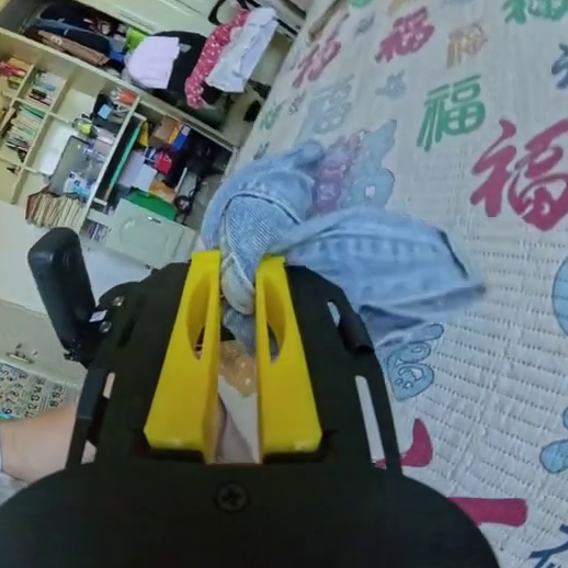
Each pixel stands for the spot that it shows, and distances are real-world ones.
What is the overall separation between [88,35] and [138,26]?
0.414 metres

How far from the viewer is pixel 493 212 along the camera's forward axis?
22.4 cm

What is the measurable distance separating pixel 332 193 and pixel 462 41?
0.904ft

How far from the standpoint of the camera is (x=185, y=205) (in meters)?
2.610

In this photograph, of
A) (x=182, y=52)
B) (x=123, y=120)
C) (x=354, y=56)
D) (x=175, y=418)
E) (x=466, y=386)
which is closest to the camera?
(x=175, y=418)

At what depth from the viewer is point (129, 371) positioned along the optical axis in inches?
2.73

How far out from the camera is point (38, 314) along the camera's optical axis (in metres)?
2.207

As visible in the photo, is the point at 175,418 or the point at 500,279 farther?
the point at 500,279

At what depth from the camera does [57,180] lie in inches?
79.31

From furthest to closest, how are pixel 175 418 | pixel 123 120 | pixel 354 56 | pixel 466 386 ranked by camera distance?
pixel 123 120, pixel 354 56, pixel 466 386, pixel 175 418

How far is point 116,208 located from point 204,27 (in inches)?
66.45

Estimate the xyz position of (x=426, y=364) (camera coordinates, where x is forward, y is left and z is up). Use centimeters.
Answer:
(22.9, -11.3, -6.3)

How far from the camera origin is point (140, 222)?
2186mm

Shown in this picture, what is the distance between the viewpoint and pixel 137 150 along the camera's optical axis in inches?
88.47

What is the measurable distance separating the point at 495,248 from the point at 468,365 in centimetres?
9.2

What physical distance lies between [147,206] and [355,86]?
7.380 ft

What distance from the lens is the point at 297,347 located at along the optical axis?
0.270ft

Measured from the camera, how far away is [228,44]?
1284mm

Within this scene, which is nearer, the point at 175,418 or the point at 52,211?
the point at 175,418

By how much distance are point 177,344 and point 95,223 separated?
2.542 metres

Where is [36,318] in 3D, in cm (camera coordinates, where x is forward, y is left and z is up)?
(214.5, 216.4, -35.1)

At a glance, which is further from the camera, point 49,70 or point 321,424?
point 49,70

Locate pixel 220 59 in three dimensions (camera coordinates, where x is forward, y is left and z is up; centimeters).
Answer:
(121.4, 26.7, 107.4)
